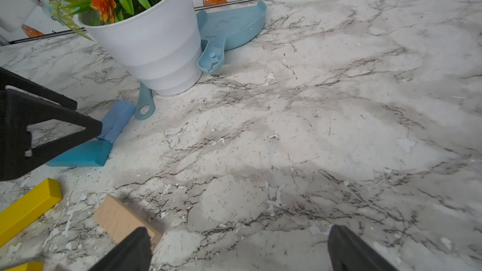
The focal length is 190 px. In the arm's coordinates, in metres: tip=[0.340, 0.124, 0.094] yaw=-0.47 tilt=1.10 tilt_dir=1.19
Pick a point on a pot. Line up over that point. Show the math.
Pot: at (153, 42)
Going straight down, the gripper lands at: (255, 255)
Offset right in the picture ≈ -0.090 m
Offset up in the picture ≈ 0.177 m
Picture right, in the arm's axes = (cos(yaw), sin(yaw)) = (cos(-0.47), sin(-0.47)) = (0.892, -0.453)
Picture up, in the arm's axes = (-sin(yaw), cos(yaw)) = (0.453, 0.892)
Move = offset right × picture right + offset up × picture up = -0.090 × (0.892, -0.453) + 0.177 × (0.453, 0.892) = (0.000, 0.199) m
Target = tip + move = (0.340, 0.124) + (0.000, 0.199) = (0.340, 0.323) m
Length of the move = √(0.000² + 0.199²) = 0.199 m
Lined up already (within 0.02 m)? 0.199 ≥ 0.02, so no
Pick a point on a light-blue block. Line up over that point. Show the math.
Light-blue block: at (119, 114)
Going straight down, the gripper lands at: (255, 255)
Offset right in the picture ≈ -0.180 m
Offset up in the picture ≈ 0.158 m
Picture right, in the arm's axes = (cos(yaw), sin(yaw)) = (cos(-0.47), sin(-0.47)) = (0.892, -0.453)
Picture up, in the arm's axes = (-sin(yaw), cos(yaw)) = (0.453, 0.892)
Move = offset right × picture right + offset up × picture up = -0.180 × (0.892, -0.453) + 0.158 × (0.453, 0.892) = (-0.089, 0.222) m
Target = tip + move = (0.340, 0.124) + (-0.089, 0.222) = (0.251, 0.346) m
Length of the move = √((-0.089)² + 0.222²) = 0.239 m
Lined up already (within 0.02 m)? 0.239 ≥ 0.02, so no
